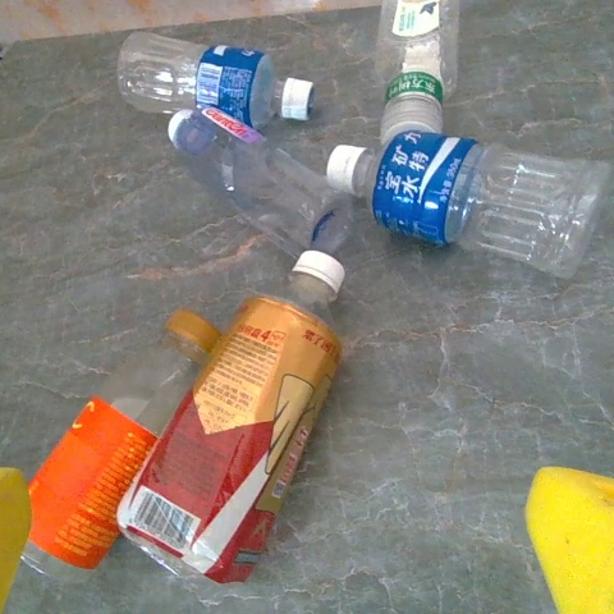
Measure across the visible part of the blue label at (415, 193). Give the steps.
Real size ≈ 6.0 cm
Endpoints: (403, 233), (434, 133)
Size in pixels = √((434 − 403)² + (233 − 133)²) = 105 px
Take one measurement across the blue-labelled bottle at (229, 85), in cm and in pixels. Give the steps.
Real size ≈ 16.1 cm
Endpoints: (118, 67), (312, 99)
Size in pixels = √((312 − 118)² + (99 − 67)²) = 197 px
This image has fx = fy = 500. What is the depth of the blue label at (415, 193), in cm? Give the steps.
Distance from the camera = focal length × real size ÷ size in pixels = 500 × 6.0 ÷ 105 = 28.6 cm
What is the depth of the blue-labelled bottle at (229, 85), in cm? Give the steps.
Distance from the camera = focal length × real size ÷ size in pixels = 500 × 16.1 ÷ 197 = 40.9 cm
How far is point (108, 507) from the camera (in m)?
0.264
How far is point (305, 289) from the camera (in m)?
0.295
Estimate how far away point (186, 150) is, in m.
0.381
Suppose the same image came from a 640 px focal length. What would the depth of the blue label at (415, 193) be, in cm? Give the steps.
Distance from the camera = focal length × real size ÷ size in pixels = 640 × 6.0 ÷ 105 = 36.6 cm
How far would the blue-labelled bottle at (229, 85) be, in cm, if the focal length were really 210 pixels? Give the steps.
Distance from the camera = focal length × real size ÷ size in pixels = 210 × 16.1 ÷ 197 = 17.2 cm
